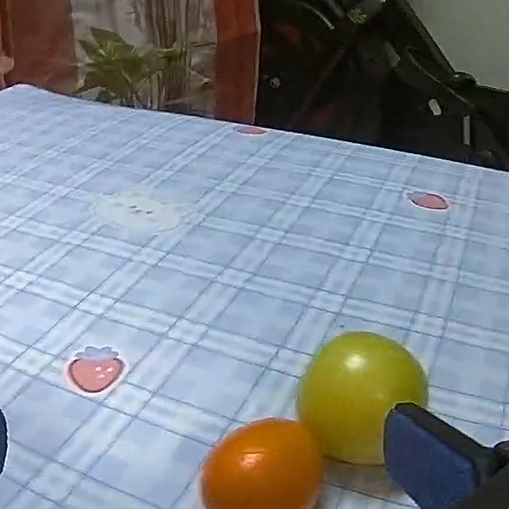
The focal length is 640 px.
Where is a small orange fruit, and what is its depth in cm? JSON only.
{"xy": [261, 481], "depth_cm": 17.7}
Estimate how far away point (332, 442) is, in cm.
19.9
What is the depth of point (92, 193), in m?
0.420
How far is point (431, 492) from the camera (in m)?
0.105
